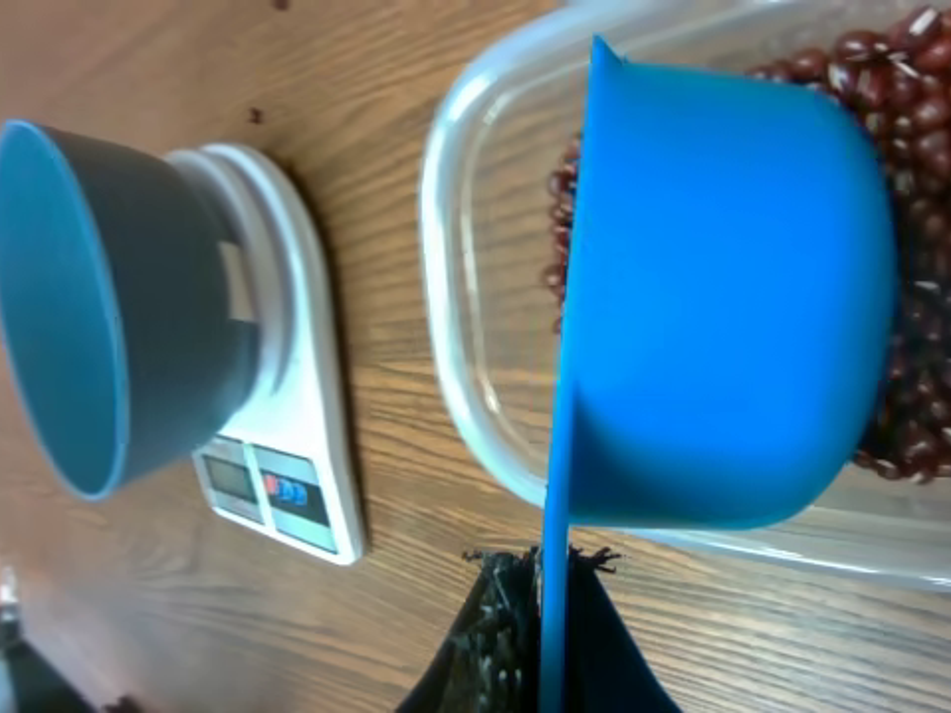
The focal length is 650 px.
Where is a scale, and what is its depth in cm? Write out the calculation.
Location: (272, 464)
Opposite edges: (230, 146), (284, 542)
Size in pixels = sqrt((284 - 230)**2 + (542 - 146)**2) = 400 px
True size ~ 21.6 cm
Distance = focal length * true size / size in pixels = 650 * 21.6 / 400 = 35.1 cm
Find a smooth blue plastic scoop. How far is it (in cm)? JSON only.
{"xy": [730, 290], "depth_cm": 9.8}
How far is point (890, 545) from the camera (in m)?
0.18
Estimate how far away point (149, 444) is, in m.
0.26
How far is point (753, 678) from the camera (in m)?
0.21
